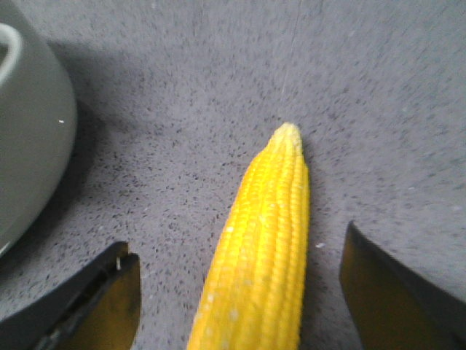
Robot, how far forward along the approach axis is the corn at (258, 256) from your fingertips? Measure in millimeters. approximately 54 mm
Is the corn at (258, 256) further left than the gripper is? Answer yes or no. no
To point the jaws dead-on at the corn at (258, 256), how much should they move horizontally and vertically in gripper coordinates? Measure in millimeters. right by 10 mm / down by 34 mm
